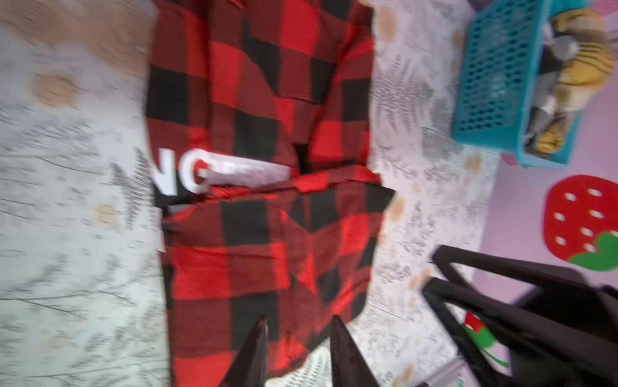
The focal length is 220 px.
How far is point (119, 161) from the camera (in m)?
0.164
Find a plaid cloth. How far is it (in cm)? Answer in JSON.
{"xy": [271, 250], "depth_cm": 19.5}
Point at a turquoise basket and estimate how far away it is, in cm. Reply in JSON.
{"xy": [505, 33], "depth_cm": 31.2}
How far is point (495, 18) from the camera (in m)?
0.326
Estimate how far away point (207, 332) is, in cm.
17.7
